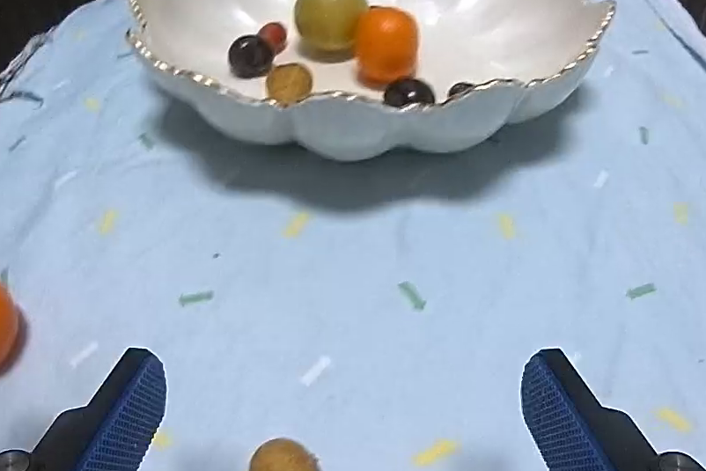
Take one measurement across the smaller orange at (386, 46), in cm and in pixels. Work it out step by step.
Actual size ≈ 3.5 cm
Edges: (354, 46), (417, 46)
Size in pixels = 417 - 354 = 63 px
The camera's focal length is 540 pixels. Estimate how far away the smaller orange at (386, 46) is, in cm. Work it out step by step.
Distance from the camera = focal length * actual size / size in pixels = 540 * 3.5 / 63 = 30.0 cm
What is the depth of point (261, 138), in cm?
24.5
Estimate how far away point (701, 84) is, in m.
0.311
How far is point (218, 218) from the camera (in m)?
0.247
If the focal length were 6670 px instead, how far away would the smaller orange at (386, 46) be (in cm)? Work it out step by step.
Distance from the camera = focal length * actual size / size in pixels = 6670 * 3.5 / 63 = 370.6 cm
